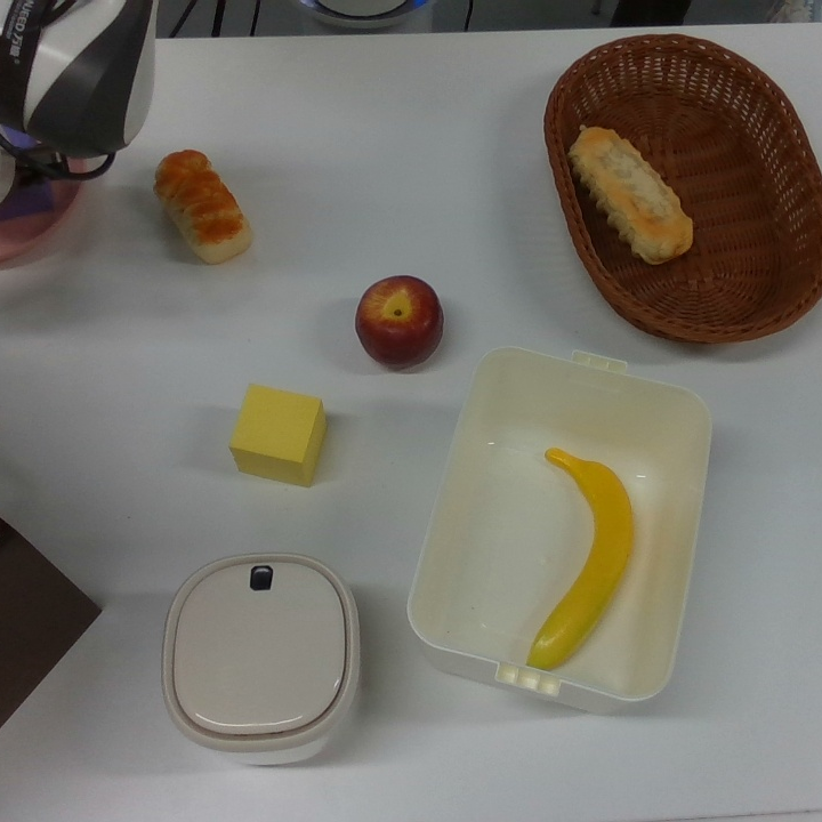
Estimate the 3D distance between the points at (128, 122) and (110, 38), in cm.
5.4
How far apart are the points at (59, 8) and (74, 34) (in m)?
0.021
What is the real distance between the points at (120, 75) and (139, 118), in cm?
3.8
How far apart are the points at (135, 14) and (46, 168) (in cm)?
25.9
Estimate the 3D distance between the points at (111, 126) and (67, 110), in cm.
2.8
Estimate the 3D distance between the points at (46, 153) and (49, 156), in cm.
0.5
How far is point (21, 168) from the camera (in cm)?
85.0
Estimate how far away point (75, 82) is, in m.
0.656
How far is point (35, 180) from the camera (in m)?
0.911
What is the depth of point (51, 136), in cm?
68.3
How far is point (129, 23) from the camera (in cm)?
66.7
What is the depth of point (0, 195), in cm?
77.8
